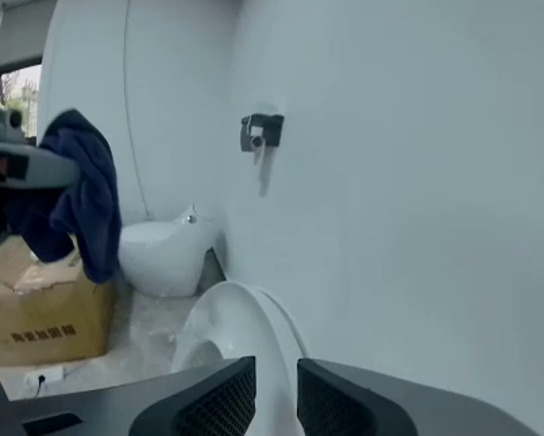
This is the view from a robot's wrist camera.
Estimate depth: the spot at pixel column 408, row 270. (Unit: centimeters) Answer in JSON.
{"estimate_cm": 29.3}

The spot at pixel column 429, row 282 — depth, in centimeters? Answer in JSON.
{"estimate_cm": 25.6}

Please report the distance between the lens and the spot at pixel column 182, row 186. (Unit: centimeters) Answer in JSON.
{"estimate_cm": 164.1}

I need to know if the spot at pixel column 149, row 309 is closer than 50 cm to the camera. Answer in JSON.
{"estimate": false}

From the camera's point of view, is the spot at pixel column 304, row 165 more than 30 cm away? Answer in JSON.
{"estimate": true}

